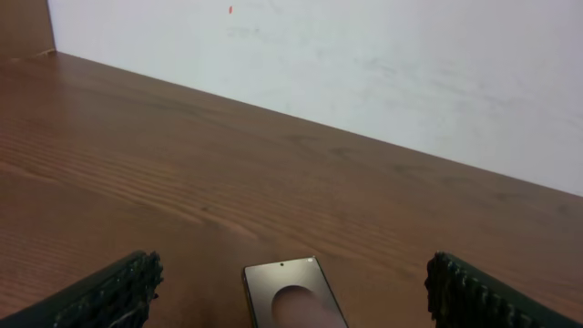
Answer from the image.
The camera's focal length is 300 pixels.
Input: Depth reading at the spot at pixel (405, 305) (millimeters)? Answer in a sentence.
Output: The spot at pixel (405, 305) sits about 294 millimetres away.
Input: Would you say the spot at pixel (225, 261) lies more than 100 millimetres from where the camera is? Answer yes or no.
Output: yes
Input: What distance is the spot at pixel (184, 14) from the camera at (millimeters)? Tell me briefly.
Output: 548 millimetres from the camera.
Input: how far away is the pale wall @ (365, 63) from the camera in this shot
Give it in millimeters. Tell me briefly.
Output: Looks like 555 millimetres.
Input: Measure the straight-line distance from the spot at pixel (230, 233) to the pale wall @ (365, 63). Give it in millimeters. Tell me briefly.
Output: ~409 millimetres
